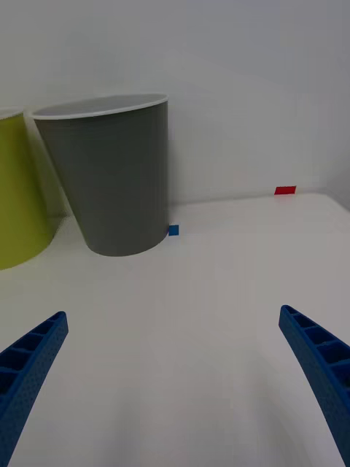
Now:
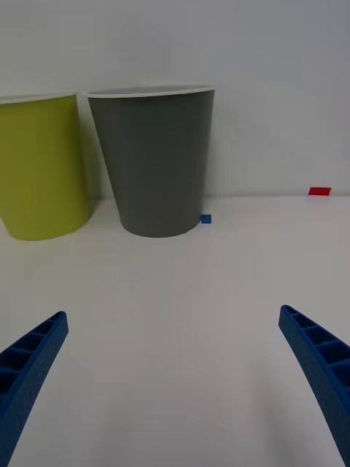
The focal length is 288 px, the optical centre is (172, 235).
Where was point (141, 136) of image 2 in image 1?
[94, 156]
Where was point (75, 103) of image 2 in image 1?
[22, 123]
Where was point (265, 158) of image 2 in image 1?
[229, 162]
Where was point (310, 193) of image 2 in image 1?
[276, 192]
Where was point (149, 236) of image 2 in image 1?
[116, 255]
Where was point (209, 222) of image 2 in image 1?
[177, 233]
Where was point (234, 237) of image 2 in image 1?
[203, 248]
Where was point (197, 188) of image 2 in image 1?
[161, 201]
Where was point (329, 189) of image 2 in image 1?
[295, 187]
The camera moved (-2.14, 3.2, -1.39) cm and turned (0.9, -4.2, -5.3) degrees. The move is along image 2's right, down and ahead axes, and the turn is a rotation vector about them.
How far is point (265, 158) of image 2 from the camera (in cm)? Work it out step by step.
Same point in image 1: (229, 162)
Lens distortion: small
Without the rotation = (229, 162) rotated by (-0.9, 4.2, 5.3) degrees = (257, 172)
Disparity in y = 172 - 158 = 14 px
Pixels from centre = 172 - 235 = -63 px
Depth = (focal length * move down - pixels from centre * move ahead) / disparity = (288 * 3.2 - (-63) * (-1.39)) / 14 = (921.6 - 87.57) / 14 = 834.03 / 14 = 59.6 cm
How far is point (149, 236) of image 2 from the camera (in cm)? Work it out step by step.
Same point in image 1: (116, 255)
Lens distortion: small
Without the rotation = (116, 255) rotated by (-0.9, 4.2, 5.3) degrees = (136, 255)
Disparity in y = 255 - 236 = 19 px
Pixels from centre = 255 - 235 = 20 px
Depth = (focal length * move down - pixels from centre * move ahead) / disparity = (288 * 3.2 - 20 * (-1.39)) / 19 = (921.6 - (-27.8)) / 19 = 949.4 / 19 = 50.0 cm
